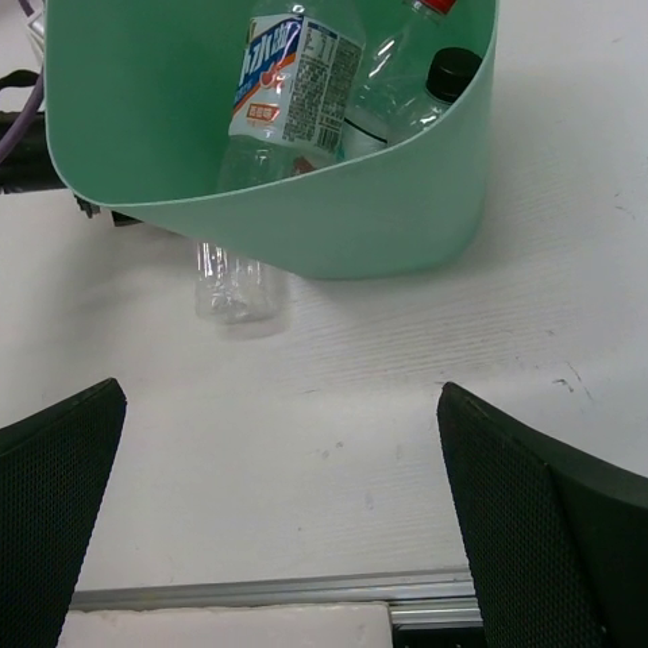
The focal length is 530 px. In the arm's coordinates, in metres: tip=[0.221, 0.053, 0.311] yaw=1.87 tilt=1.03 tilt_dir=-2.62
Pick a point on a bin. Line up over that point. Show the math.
Bin: pixel (141, 70)
Spot straight below the gripper: (420, 387)
Gap right in the image ≈ -0.134 m
Gap up in the image ≈ 0.187 m
Image right, in the arm's axes = (cos(yaw), sin(yaw)) = (cos(1.87), sin(1.87)) = (-0.295, 0.956)
Image up, in the arm's axes = (-sin(yaw), cos(yaw)) = (-0.956, -0.295)
Move = gap right * image right + gap up * image up = -0.134 * (-0.295, 0.956) + 0.187 * (-0.956, -0.295) = (-0.139, -0.183) m
Goal = tip + move = (0.221, 0.053) + (-0.139, -0.183) = (0.082, -0.130) m
Distance to move = sqrt((-0.139)^2 + (-0.183)^2) = 0.230 m
Lined up already (within 0.02 m)? 0.230 >= 0.02, so no
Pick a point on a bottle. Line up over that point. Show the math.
Bottle: pixel (305, 43)
Spot straight below the gripper: (420, 387)
Gap right in the image ≈ -0.040 m
Gap up in the image ≈ 0.200 m
Image right, in the arm's axes = (cos(yaw), sin(yaw)) = (cos(1.87), sin(1.87)) = (-0.295, 0.956)
Image up, in the arm's axes = (-sin(yaw), cos(yaw)) = (-0.956, -0.295)
Move = gap right * image right + gap up * image up = -0.040 * (-0.295, 0.956) + 0.200 * (-0.956, -0.295) = (-0.179, -0.097) m
Goal = tip + move = (0.221, 0.053) + (-0.179, -0.097) = (0.042, -0.044) m
Distance to move = sqrt((-0.179)^2 + (-0.097)^2) = 0.204 m
Lined up already (within 0.02 m)? 0.204 >= 0.02, so no
